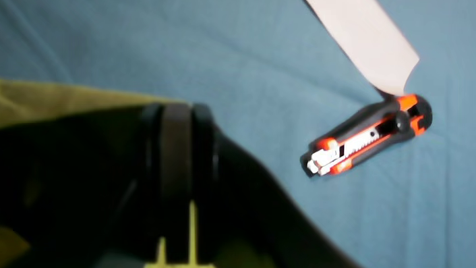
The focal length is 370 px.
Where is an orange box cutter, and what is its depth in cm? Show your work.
Location: (393, 120)
Opposite edges: (355, 113), (375, 154)
Size in pixels = √((375 − 355)² + (154 − 113)²) = 46 px
Physical size ≈ 3.8 cm
Depth = focal length × physical size ÷ size in pixels = 370 × 3.8 ÷ 46 = 30.6 cm
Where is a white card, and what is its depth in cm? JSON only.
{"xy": [357, 22], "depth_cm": 34.7}
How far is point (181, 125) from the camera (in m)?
0.09
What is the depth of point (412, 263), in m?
0.34
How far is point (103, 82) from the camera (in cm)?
22.8
